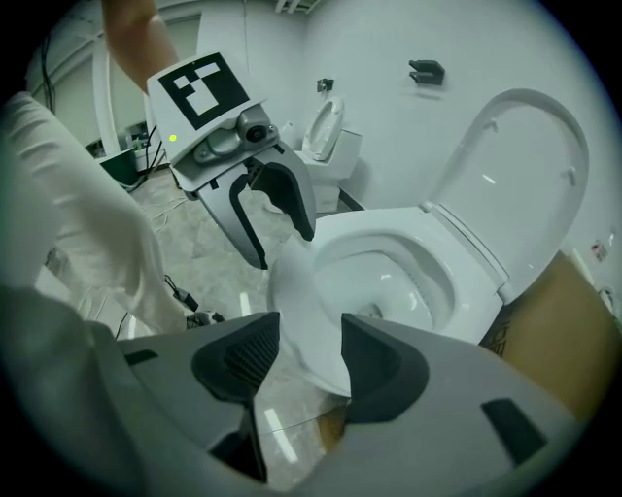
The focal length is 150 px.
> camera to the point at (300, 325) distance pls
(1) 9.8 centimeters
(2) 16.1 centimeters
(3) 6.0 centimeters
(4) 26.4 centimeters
(2) 16.1 centimeters
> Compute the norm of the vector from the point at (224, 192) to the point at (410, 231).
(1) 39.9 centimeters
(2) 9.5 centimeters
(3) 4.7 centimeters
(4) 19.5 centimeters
(1) 39.9 centimeters
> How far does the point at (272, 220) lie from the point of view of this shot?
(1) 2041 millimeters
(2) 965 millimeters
(2) 965 millimeters
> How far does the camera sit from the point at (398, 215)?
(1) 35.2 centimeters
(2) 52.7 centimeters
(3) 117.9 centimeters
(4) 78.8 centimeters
(1) 35.2 centimeters
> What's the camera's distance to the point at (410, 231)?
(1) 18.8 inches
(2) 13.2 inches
(2) 13.2 inches
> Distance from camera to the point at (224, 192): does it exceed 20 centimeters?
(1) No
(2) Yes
(1) No
